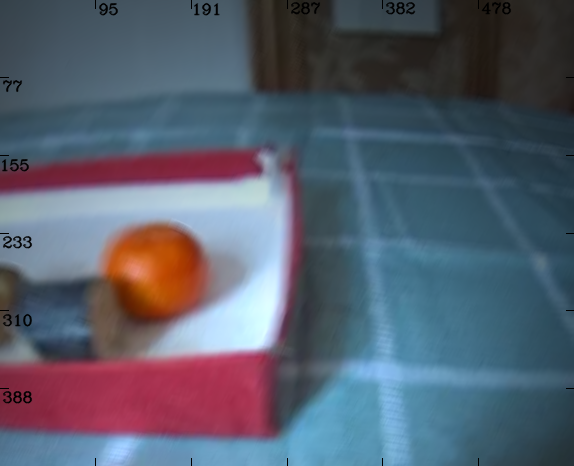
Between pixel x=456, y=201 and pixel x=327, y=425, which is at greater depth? pixel x=456, y=201
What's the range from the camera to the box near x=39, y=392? about 0.160 m
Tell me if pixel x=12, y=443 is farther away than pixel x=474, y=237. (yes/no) no
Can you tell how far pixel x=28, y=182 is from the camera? about 0.326 m
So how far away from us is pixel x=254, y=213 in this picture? about 0.320 m
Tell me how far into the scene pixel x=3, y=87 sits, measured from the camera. about 0.836 m
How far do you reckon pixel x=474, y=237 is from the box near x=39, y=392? about 0.236 m
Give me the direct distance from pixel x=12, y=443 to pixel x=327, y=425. about 0.106 m
